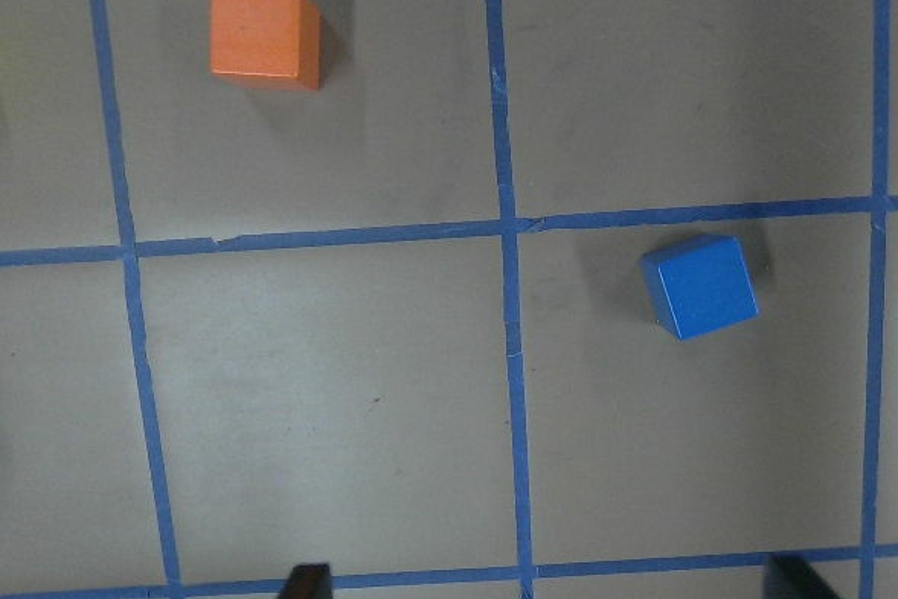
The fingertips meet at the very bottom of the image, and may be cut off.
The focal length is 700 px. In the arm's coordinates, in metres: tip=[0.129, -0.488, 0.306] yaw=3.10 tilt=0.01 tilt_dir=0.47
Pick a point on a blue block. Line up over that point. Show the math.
Blue block: at (695, 278)
Going straight down, the gripper lands at: (516, 361)
Error right in the picture ~ 0.105 m
Error up in the picture ~ 0.055 m
Picture right, in the arm's axes = (cos(yaw), sin(yaw)) = (cos(3.10), sin(3.10)) = (-0.999, 0.042)
Picture up, in the arm's axes = (-sin(yaw), cos(yaw)) = (-0.042, -0.999)
Move = error right * picture right + error up * picture up = 0.105 * (-0.999, 0.042) + 0.055 * (-0.042, -0.999) = (-0.107, -0.051) m
Goal = tip + move = (0.129, -0.488) + (-0.107, -0.051) = (0.022, -0.539) m
Distance to move = sqrt((-0.107)**2 + (-0.051)**2) = 0.119 m
Lined up to begin with (within 0.02 m)? 0.119 >= 0.02, so no
